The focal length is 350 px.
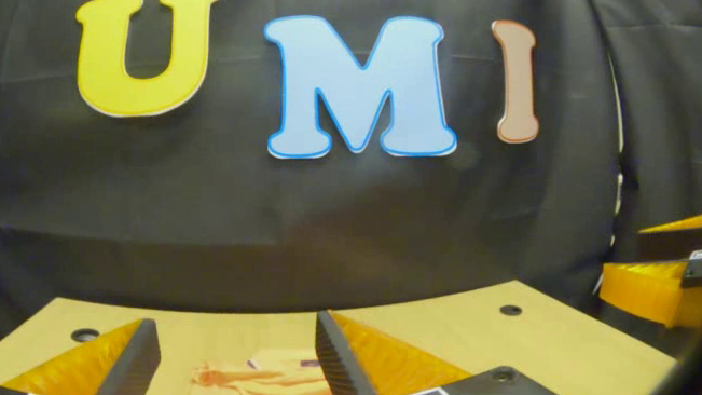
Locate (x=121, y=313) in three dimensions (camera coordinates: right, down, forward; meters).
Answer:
(-0.441, 0.288, 0.553)

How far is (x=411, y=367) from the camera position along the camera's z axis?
10.3 centimetres

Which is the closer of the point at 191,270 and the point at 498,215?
the point at 191,270

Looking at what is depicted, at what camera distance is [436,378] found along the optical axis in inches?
3.71

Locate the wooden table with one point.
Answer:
(515,338)

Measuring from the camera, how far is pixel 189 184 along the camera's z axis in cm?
59.8

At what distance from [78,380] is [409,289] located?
0.747 meters

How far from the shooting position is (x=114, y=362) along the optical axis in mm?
83

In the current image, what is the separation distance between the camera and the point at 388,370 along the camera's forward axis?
0.101 meters

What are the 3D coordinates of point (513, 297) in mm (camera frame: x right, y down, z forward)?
(421, 274, 755)

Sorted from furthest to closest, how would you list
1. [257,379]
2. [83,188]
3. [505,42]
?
[505,42], [83,188], [257,379]

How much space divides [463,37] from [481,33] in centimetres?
6.7

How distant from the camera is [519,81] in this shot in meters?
0.731

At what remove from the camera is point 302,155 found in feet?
2.102

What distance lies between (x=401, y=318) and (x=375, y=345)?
0.611m

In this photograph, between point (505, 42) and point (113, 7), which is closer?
point (113, 7)

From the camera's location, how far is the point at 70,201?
0.530 metres

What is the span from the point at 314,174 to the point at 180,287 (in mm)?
376
